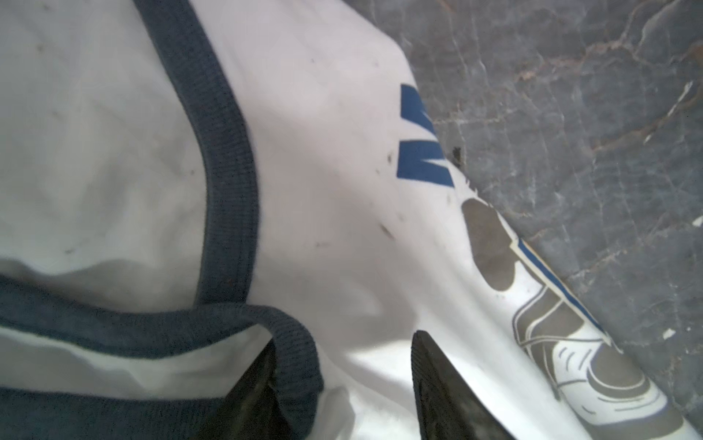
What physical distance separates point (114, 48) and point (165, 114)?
2.2cm

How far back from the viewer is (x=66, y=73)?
7.5cm

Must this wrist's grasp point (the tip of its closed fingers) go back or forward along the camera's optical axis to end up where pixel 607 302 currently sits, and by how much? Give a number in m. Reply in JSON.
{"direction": "forward", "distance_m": 0.023}

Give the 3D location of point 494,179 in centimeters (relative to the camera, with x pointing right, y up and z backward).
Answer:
(6.2, 1.3, -10.6)

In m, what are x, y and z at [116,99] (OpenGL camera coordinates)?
(-0.076, 0.034, -0.079)

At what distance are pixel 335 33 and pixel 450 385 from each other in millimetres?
113

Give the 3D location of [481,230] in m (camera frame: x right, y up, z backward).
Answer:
(0.056, -0.008, -0.106)

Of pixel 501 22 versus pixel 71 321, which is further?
pixel 501 22

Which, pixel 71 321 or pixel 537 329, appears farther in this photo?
pixel 537 329

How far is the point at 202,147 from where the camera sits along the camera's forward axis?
0.283ft

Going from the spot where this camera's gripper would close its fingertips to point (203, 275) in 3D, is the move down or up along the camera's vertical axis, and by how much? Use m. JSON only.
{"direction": "up", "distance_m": 0.029}

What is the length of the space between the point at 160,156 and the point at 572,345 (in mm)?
183

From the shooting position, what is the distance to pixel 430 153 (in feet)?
0.33

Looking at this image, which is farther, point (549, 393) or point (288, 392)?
point (549, 393)

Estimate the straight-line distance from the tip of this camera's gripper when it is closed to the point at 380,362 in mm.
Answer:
14

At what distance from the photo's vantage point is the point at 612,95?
0.11 metres

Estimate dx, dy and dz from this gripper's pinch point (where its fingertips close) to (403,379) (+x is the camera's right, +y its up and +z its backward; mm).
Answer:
(22, -12, -4)

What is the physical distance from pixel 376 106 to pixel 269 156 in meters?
0.04

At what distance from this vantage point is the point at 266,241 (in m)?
0.09

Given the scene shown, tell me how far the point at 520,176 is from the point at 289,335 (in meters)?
0.11

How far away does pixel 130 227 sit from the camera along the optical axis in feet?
0.28

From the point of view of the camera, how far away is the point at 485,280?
106 millimetres

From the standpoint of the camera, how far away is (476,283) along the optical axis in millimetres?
105

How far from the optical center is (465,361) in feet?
0.33

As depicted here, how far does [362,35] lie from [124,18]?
79mm
